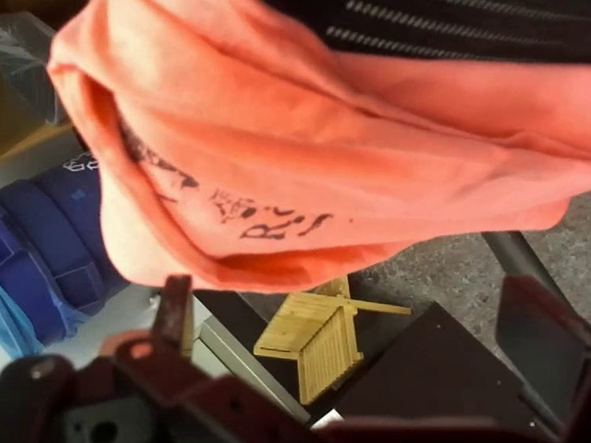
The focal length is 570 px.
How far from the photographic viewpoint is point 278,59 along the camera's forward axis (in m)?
0.136

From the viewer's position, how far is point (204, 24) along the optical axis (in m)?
0.131

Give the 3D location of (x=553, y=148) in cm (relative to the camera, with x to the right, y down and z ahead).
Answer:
(8.5, -2.4, 20.0)

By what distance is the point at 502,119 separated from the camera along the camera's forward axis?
0.601 feet

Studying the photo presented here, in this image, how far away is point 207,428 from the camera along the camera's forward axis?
0.282 feet

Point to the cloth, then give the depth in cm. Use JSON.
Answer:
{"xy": [323, 138], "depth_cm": 15.5}

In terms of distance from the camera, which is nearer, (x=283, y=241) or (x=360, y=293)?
(x=283, y=241)

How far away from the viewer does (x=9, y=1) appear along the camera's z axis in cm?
184.3

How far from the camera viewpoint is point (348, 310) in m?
1.694

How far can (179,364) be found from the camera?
0.109 m

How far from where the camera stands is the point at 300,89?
0.144 meters

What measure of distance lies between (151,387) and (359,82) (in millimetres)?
95

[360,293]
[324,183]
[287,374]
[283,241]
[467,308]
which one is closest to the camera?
[324,183]

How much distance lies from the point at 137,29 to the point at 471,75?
0.095m

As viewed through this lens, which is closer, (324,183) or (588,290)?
(324,183)

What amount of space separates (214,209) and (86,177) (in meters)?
1.761

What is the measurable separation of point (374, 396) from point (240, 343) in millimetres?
1000

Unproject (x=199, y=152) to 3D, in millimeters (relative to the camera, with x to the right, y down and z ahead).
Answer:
(-28, -20, 161)
